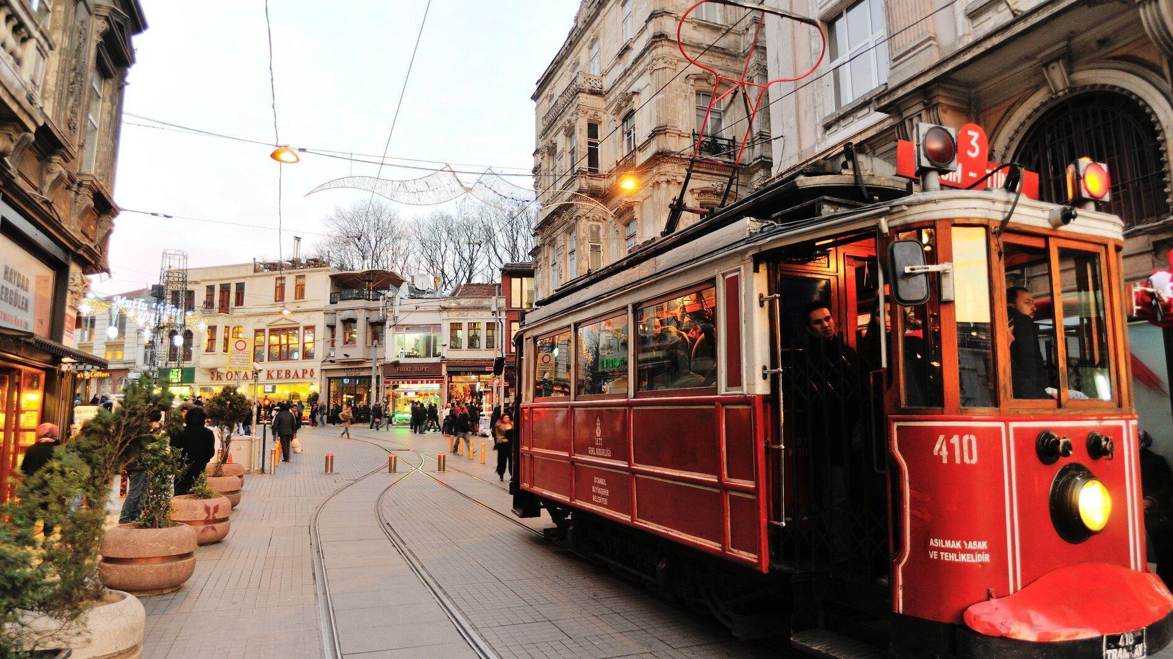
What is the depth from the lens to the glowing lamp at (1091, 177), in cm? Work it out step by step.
Opposite edges: (1087, 156), (1087, 201)
Physical span across the line of sight ≈ 28.6 cm
Span in the image = 201 − 156 = 45 px
Focal length ≈ 720 px
Depth = focal length × physical span / span in the image = 720 × 28.6 / 45 = 457.6 cm
